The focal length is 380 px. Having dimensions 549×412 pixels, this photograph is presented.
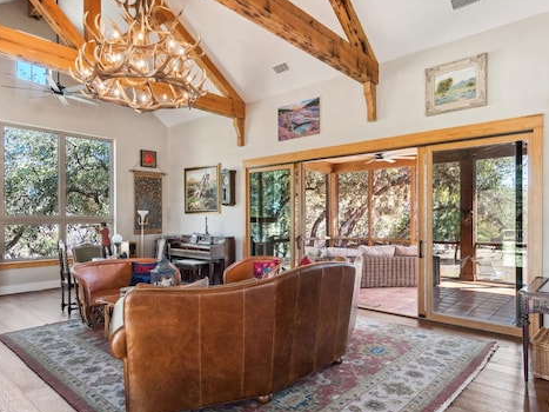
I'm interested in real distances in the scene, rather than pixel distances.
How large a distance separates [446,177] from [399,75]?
151cm

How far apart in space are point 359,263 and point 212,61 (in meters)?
4.76

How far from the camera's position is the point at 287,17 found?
3.93m

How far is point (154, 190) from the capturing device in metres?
8.49

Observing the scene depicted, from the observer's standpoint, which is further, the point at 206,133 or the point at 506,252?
the point at 206,133

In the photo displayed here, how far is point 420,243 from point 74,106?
667 cm

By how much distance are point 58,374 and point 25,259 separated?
444cm

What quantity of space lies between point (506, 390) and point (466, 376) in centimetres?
29

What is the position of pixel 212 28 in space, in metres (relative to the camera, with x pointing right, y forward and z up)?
(-1.01, 6.05, 2.86)

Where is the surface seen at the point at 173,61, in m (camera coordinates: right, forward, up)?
(-0.94, 3.48, 1.34)

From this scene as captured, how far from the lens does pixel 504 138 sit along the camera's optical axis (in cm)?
425

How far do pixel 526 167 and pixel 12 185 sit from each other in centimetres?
778

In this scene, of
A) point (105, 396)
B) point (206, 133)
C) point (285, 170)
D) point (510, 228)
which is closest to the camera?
point (105, 396)

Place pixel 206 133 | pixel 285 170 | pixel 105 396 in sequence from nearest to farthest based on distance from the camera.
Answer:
pixel 105 396
pixel 285 170
pixel 206 133

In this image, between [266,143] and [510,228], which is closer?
[510,228]

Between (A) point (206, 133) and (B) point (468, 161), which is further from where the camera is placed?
(A) point (206, 133)

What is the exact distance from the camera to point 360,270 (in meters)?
3.60

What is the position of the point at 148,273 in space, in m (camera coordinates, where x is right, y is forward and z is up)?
(-1.61, 4.84, -0.86)

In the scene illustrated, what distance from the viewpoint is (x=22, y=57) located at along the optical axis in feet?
14.4

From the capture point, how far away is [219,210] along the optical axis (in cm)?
764

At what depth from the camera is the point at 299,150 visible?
628cm

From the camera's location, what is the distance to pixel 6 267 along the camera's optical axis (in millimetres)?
6451

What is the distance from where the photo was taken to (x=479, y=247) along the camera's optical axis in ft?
15.2
